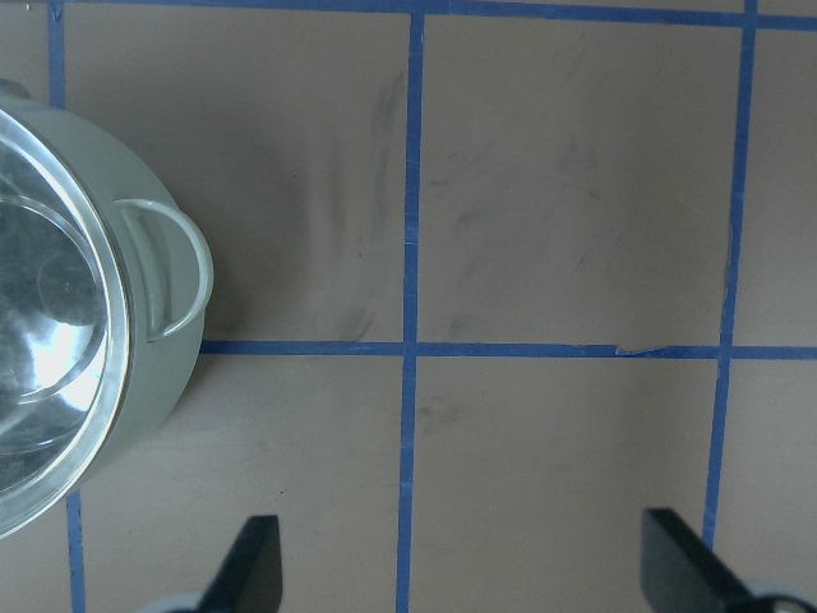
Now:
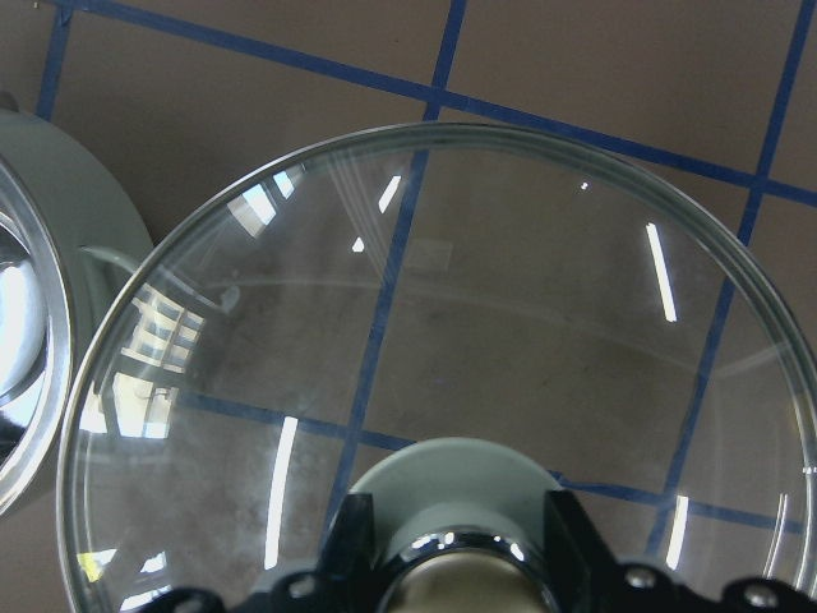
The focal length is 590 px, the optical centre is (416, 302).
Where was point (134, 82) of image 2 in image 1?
[131, 58]
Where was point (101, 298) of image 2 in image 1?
[145, 245]
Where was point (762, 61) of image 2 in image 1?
out of view
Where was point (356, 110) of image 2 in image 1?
[342, 37]
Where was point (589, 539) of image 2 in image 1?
on the gripper
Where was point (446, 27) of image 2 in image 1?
out of view
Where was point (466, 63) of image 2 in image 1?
out of view
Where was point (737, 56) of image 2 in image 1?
out of view
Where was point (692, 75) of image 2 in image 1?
out of view
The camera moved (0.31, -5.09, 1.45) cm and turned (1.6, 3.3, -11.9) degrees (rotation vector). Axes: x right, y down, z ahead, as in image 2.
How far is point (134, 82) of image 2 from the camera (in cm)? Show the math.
Same point in image 1: (131, 58)
Lens distortion: small
With the camera's turn undone = (131, 58) rotated by (-1.6, -3.3, 11.9) degrees = (148, 13)
Shift in y = 13 - 82 = -69 px
Pixels from centre = 13 - 302 = -289 px
Depth = (focal length × move down - pixels from centre × move ahead) / shift = (590 × (-5.09) - (-289) × 1.45) / (-69) = (-3003.1 - (-419.05)) / (-69) = -2584.05 / (-69) = 37.5 cm
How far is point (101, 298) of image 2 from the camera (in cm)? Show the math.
Same point in image 1: (145, 245)
Lens distortion: small
With the camera's turn undone = (145, 245) rotated by (-1.6, -3.3, 11.9) degrees = (121, 201)
Shift in y = 201 - 298 = -97 px
Pixels from centre = 201 - 302 = -101 px
Depth = (focal length × move down - pixels from centre × move ahead) / shift = (590 × (-5.09) - (-101) × 1.45) / (-97) = (-3003.1 - (-146.45)) / (-97) = -2856.65 / (-97) = 29.4 cm
